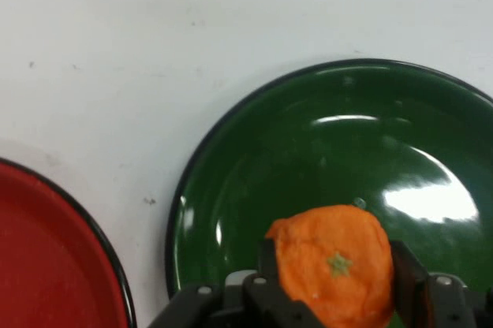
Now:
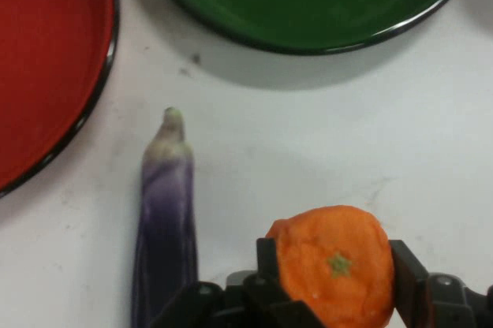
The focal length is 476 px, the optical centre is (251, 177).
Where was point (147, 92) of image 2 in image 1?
out of view
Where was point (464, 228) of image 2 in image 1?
out of view
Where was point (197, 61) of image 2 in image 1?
out of view
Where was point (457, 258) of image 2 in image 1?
out of view
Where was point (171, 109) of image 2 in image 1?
out of view
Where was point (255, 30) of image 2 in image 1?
out of view
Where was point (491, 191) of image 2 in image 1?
out of view
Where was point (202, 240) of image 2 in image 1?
out of view
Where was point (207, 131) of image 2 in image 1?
out of view
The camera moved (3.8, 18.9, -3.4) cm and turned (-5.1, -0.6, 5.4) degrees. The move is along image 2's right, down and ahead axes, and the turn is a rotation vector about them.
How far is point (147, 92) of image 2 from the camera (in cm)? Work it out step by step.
In image 1: out of view, so can't triangulate
Estimated depth ≈ 30.4 cm
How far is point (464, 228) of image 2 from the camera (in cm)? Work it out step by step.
In image 1: out of view, so can't triangulate
Estimated depth ≈ 28.0 cm
